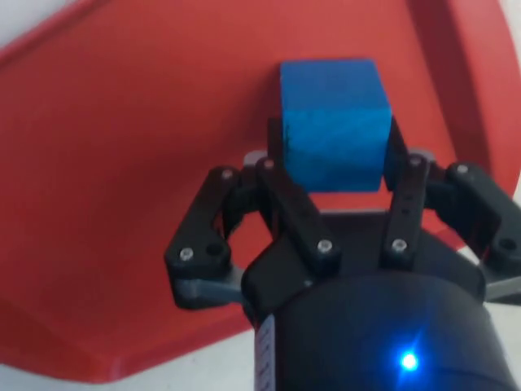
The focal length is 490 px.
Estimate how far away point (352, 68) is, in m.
0.243
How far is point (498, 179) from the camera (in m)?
0.293
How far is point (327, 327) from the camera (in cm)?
11.3
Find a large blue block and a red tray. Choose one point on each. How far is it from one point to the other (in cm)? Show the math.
Large blue block: pixel (332, 123), depth ≈ 20.6 cm
Red tray: pixel (146, 146), depth ≈ 28.5 cm
Difference in the image plane ≈ 9.6 cm
Depth difference = 28.5 - 20.6 = 7.9 cm
Distance = √(difference in the image plane² + depth difference²) = √(9.6² + 7.9²) = 12.4 cm
